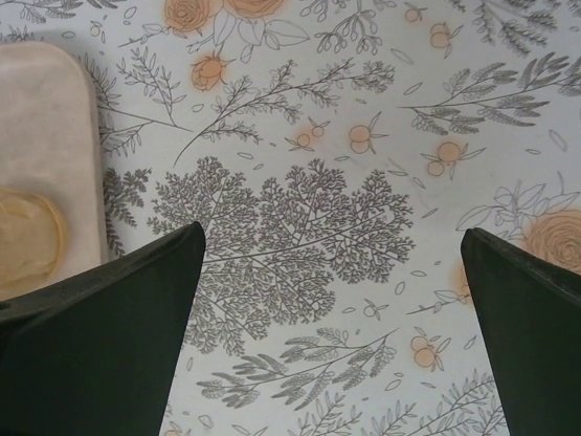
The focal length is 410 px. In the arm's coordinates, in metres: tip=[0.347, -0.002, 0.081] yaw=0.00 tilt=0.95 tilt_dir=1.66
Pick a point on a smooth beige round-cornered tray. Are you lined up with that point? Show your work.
Smooth beige round-cornered tray: pixel (49, 143)
Spot straight below the gripper: (349, 229)
Offset right in the image ≈ -0.175 m
Offset up in the image ≈ 0.048 m
Image right, in the arm's axes = (cos(yaw), sin(yaw)) = (cos(0.00), sin(0.00)) = (1.000, 0.000)
Image up, in the arm's axes = (-sin(yaw), cos(yaw)) = (0.000, 1.000)
Move = offset right × image right + offset up × image up = -0.175 × (1.000, 0.000) + 0.048 × (0.000, 1.000) = (-0.175, 0.048) m
Goal = tip + move = (0.347, -0.002) + (-0.175, 0.048) = (0.172, 0.046) m
Length of the move = √((-0.175)² + 0.048²) = 0.181 m
Lined up (within 0.02 m)? 0.181 ≥ 0.02, so no
